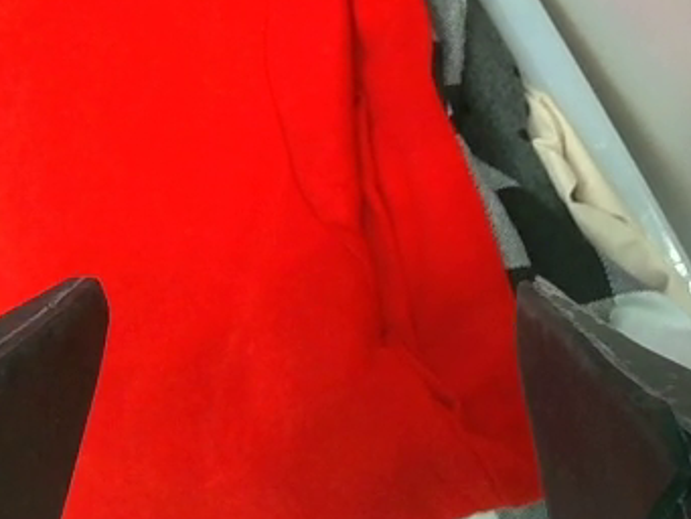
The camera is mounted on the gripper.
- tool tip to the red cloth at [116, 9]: 7.0 in
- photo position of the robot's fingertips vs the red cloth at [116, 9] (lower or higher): lower
